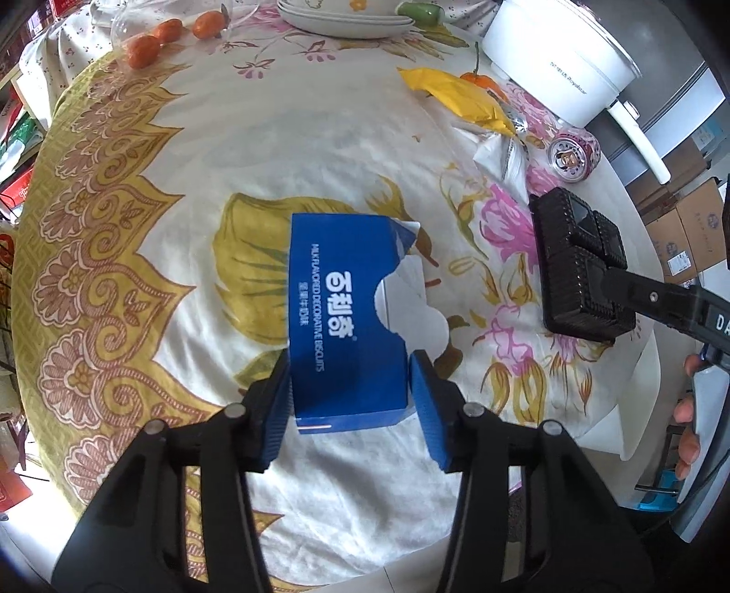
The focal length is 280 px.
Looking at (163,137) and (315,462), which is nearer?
(315,462)

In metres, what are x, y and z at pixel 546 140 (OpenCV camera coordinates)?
(0.228, -0.173, 0.238)

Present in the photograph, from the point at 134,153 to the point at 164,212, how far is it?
0.229 ft

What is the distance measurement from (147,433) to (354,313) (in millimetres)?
89

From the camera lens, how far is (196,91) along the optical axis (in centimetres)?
16.2

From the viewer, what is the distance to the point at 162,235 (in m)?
0.13

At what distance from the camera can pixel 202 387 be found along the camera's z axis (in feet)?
0.36

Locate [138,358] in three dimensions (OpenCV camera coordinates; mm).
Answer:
(-106, 36, 106)

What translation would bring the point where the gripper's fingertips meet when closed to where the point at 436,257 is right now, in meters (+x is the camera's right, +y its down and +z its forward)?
(0.048, -0.052, 0.026)

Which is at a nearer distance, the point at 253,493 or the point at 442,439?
the point at 442,439

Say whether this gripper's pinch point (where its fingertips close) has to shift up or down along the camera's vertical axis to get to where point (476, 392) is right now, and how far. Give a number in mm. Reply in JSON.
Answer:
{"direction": "down", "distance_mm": 24}

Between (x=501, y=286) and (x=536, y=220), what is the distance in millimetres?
71

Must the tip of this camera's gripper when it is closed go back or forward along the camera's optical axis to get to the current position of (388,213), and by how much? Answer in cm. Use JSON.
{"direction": "forward", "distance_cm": 2.8}

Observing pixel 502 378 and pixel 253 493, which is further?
pixel 502 378

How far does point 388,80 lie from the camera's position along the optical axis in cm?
20.5

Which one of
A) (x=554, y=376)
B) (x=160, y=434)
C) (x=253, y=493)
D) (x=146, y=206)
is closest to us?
(x=160, y=434)

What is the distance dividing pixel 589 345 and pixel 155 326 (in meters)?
0.29

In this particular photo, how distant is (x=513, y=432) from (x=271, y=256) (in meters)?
0.13

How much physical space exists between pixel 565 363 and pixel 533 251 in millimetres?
87

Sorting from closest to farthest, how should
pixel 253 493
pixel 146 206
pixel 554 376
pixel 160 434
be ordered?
pixel 160 434 < pixel 253 493 < pixel 146 206 < pixel 554 376

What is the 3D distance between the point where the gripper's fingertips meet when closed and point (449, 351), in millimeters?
53

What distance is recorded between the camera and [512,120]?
0.610ft

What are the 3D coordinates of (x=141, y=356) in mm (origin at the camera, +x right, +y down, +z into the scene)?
(-104, 34, 106)

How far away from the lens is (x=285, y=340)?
0.13 meters

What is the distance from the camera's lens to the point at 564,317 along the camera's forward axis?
144 mm

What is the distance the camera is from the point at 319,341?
0.11 m

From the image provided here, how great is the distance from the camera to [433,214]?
0.17 meters
